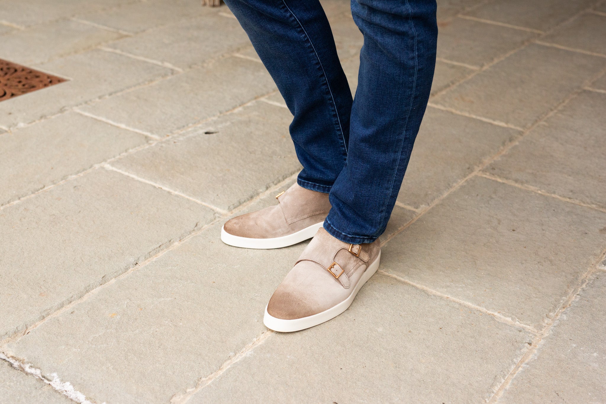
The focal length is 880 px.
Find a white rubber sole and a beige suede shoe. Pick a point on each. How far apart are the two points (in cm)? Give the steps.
White rubber sole: pixel (322, 315), depth ~ 154.3 cm
Beige suede shoe: pixel (321, 283), depth ~ 156.7 cm
Gap in the image plane ~ 5.4 cm
Depth gap = 156.7 - 154.3 = 2.4 cm
Straight-line distance = sqrt(gap in the image plane**2 + depth gap**2) = sqrt(5.4**2 + 2.4**2) = 5.9 cm
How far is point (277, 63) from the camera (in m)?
1.601
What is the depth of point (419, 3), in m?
1.342
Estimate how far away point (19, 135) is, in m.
2.147
